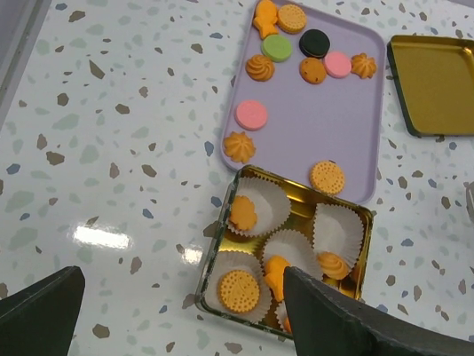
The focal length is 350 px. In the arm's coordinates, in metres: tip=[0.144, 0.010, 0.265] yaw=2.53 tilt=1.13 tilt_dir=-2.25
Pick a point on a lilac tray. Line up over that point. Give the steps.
Lilac tray: pixel (355, 133)
Spot straight below the gripper: (157, 300)
Error right in the image: about 0.274 m
Error up in the image: about 0.236 m
Image right, in the arm's axes = (cos(yaw), sin(yaw)) = (cos(2.53), sin(2.53)) = (-0.819, 0.574)
Image up, in the arm's axes = (-sin(yaw), cos(yaw)) = (-0.574, -0.819)
Move = error right * image right + error up * image up = 0.274 * (-0.819, 0.574) + 0.236 * (-0.574, -0.819) = (-0.360, -0.036) m
Target = tip + move = (0.144, 0.010) + (-0.360, -0.036) = (-0.216, -0.026) m
Length of the move = sqrt((-0.360)^2 + (-0.036)^2) = 0.362 m
Lined up to begin with (within 0.02 m)? 0.362 >= 0.02, so no
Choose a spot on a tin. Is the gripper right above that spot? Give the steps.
Tin: pixel (302, 189)
Spot straight below the gripper: (157, 300)
Error right in the image: about 0.164 m
Error up in the image: about 0.127 m
Image right, in the arm's axes = (cos(yaw), sin(yaw)) = (cos(2.53), sin(2.53)) = (-0.819, 0.574)
Image up, in the arm's axes = (-sin(yaw), cos(yaw)) = (-0.574, -0.819)
Move = error right * image right + error up * image up = 0.164 * (-0.819, 0.574) + 0.127 * (-0.574, -0.819) = (-0.207, -0.010) m
Target = tip + move = (0.144, 0.010) + (-0.207, -0.010) = (-0.063, 0.000) m
Length of the move = sqrt((-0.207)^2 + (-0.010)^2) = 0.207 m
Lined up (within 0.02 m)? 0.207 >= 0.02, so no
